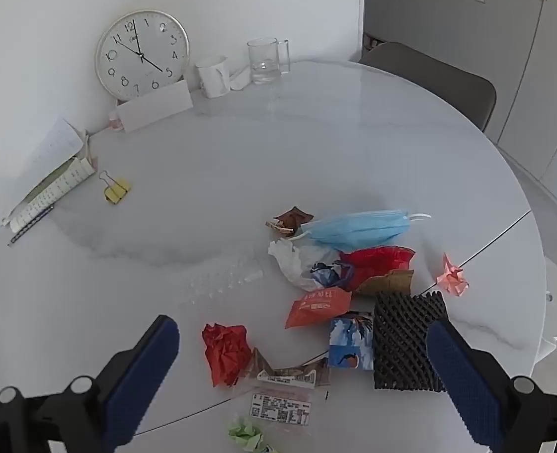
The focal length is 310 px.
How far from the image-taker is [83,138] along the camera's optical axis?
0.706 metres

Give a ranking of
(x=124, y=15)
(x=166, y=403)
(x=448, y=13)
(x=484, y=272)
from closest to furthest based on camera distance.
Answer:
(x=166, y=403) → (x=484, y=272) → (x=124, y=15) → (x=448, y=13)

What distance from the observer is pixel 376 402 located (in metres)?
0.297

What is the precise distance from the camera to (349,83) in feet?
2.518

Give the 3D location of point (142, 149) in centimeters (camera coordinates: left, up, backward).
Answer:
(32.2, 18.1, -65.6)

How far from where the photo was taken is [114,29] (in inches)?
22.78

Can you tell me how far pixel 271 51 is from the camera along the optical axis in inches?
28.88

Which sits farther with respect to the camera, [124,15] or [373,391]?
[124,15]

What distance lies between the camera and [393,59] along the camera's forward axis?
0.800 meters

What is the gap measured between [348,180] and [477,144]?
1.141 ft

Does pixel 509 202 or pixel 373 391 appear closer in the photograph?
pixel 373 391

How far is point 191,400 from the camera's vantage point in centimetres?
31.8

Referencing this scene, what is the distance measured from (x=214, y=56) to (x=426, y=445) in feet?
3.081

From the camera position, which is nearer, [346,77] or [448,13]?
[346,77]

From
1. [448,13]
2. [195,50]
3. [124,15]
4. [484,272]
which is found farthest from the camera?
[448,13]

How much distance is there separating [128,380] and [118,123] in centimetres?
81.4

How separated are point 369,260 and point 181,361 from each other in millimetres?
274

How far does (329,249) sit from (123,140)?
602 millimetres

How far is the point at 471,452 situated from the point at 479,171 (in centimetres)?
51.0

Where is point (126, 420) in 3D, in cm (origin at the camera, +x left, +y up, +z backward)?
(4.6, -5.6, -6.8)

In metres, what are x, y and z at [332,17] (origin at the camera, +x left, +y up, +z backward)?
(-0.166, 0.703, -0.842)

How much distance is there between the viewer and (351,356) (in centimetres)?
30.3

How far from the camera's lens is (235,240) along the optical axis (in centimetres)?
46.2
